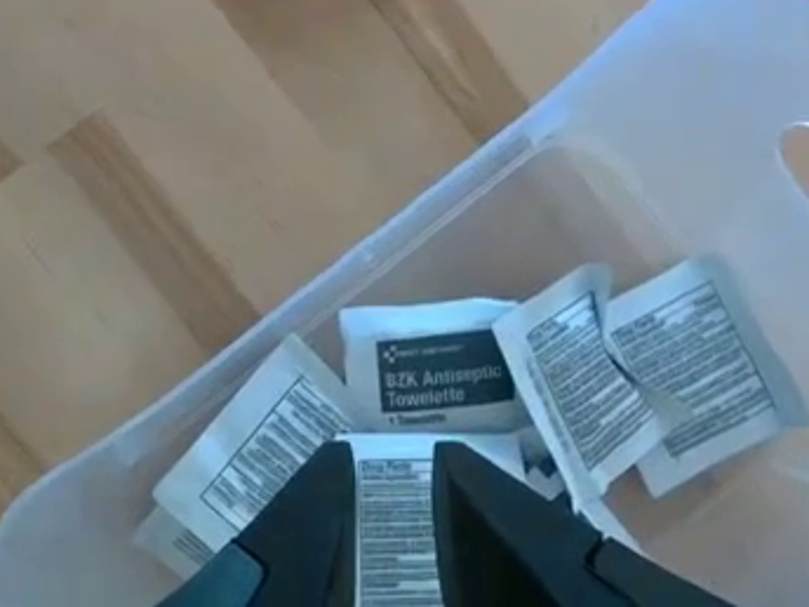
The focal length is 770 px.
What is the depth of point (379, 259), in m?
0.222
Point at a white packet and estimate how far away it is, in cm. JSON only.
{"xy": [290, 408], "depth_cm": 20.3}
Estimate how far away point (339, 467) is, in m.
0.096
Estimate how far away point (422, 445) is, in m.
0.202
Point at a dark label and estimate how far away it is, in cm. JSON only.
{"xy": [443, 370], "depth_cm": 20.8}
